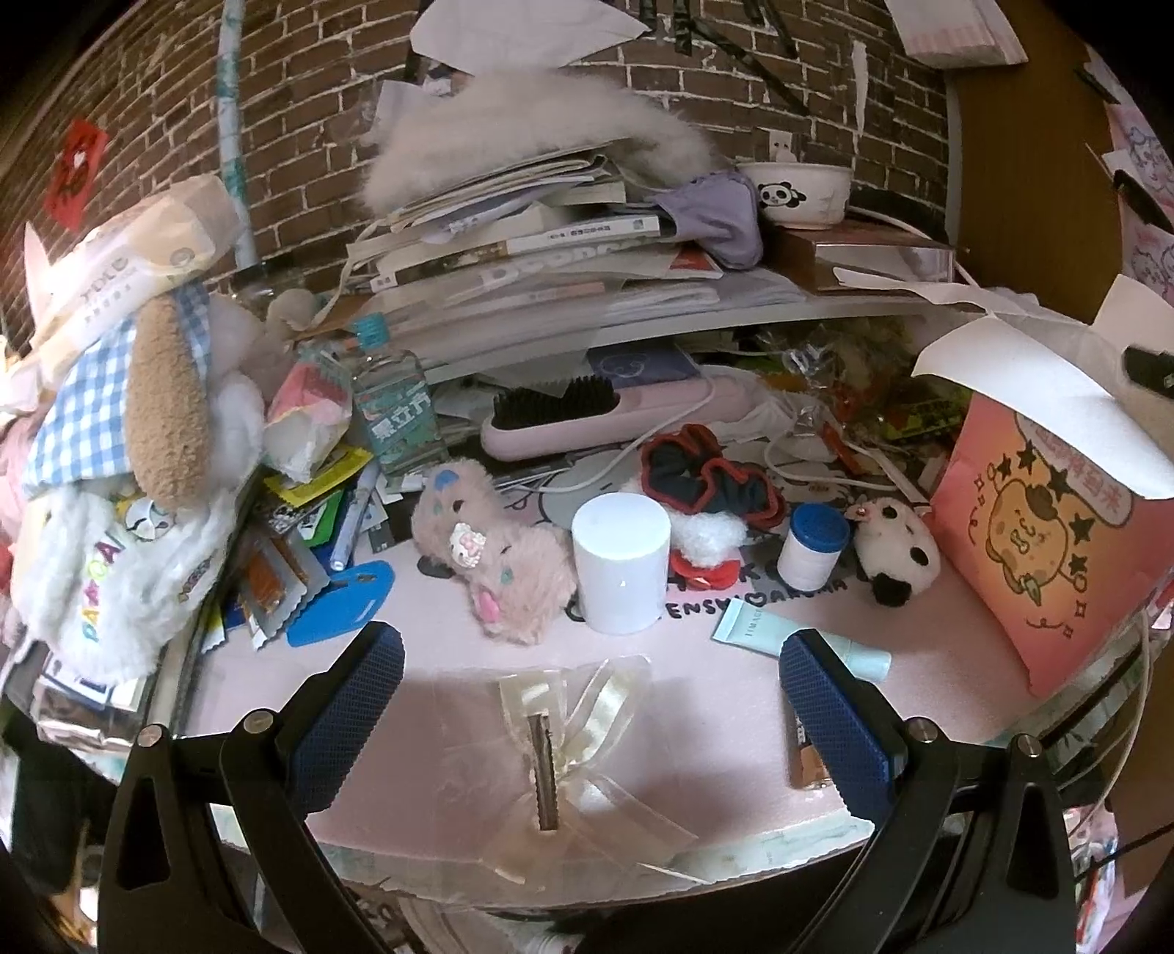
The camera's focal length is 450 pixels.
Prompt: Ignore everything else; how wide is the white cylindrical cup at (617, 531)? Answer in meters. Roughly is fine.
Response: About 0.04 meters

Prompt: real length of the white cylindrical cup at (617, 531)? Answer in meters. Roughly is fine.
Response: About 0.06 meters

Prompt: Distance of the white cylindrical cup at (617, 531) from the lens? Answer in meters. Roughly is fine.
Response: About 0.18 meters

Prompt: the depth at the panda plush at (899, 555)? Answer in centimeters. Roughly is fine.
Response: About 18 centimeters

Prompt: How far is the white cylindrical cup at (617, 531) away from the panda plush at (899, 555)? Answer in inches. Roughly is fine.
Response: About 6 inches

